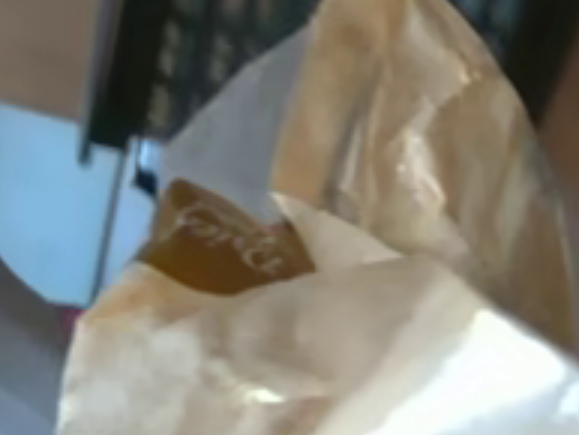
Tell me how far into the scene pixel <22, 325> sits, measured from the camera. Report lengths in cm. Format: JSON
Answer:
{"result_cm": 40.0}
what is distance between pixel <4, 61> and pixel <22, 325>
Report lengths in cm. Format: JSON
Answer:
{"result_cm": 57.6}
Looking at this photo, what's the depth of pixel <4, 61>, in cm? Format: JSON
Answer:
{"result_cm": 92.1}
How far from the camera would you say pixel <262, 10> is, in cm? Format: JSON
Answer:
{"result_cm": 55.9}
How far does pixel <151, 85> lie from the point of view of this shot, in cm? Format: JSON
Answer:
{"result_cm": 57.3}
